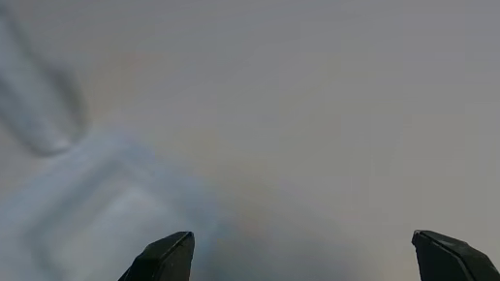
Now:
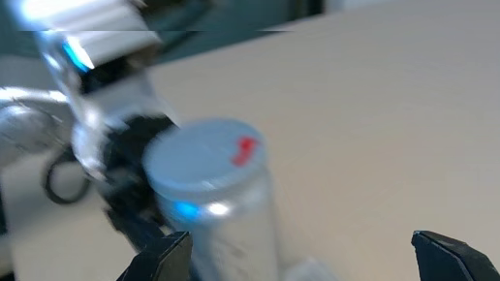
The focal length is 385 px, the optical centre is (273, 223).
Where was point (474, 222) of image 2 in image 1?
[295, 49]
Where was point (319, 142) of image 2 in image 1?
[120, 30]
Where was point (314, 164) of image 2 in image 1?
[117, 52]
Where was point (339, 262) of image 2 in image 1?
[156, 135]
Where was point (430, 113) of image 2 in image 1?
out of view
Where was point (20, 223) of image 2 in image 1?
out of view
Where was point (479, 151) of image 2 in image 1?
out of view
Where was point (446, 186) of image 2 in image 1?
[262, 26]
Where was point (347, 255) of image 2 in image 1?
[164, 125]
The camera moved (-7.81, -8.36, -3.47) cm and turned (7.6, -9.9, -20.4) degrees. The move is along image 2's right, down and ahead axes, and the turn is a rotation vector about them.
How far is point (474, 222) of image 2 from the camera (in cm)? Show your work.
Same point in image 1: (295, 49)
Lens distortion: small
Corrected for the turn = (295, 49) rotated by (-7.6, 9.9, 20.4) degrees = (410, 131)
Parallax in y = 131 - 222 = -91 px
Pixels from centre = 131 - 223 = -92 px
Depth = (focal length × move down - pixels from centre × move ahead) / parallax = (385 × (-8.36) - (-92) × (-3.47)) / (-91) = (-3218.6 - 319.24) / (-91) = -3537.84 / (-91) = 38.9 cm
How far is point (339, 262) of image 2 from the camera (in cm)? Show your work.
Same point in image 1: (156, 135)
Lens distortion: small
Corrected for the turn = (156, 135) rotated by (-7.6, 9.9, 20.4) degrees = (253, 167)
Parallax in y = 167 - 262 = -95 px
Pixels from centre = 167 - 223 = -56 px
Depth = (focal length × move down - pixels from centre × move ahead) / parallax = (385 × (-8.36) - (-56) × (-3.47)) / (-95) = (-3218.6 - 194.32) / (-95) = -3412.92 / (-95) = 35.9 cm
